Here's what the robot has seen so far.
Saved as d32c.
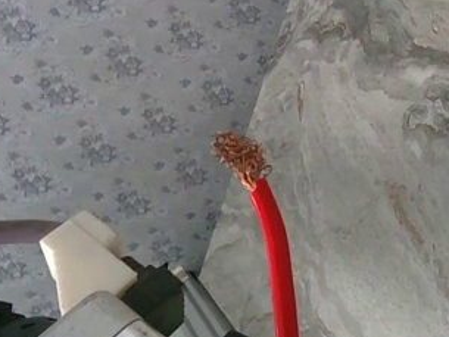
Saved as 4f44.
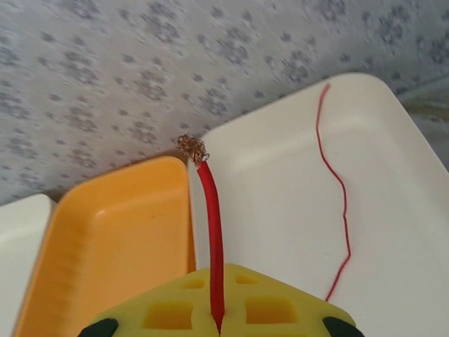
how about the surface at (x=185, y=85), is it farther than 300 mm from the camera yes
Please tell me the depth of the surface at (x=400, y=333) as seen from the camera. 307 mm or so.
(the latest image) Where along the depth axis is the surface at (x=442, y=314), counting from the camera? 302 mm.
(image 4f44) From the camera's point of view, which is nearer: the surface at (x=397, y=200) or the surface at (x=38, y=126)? The surface at (x=397, y=200) is closest.
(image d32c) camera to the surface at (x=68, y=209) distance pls It's roughly 757 mm from the lens.
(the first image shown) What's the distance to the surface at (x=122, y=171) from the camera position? Its depth is about 769 mm.
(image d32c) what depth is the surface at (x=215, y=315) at Roughly 694 mm.
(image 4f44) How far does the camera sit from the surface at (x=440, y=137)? Somewhere near 387 mm.
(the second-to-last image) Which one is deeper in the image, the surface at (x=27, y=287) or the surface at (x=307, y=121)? The surface at (x=27, y=287), by depth.
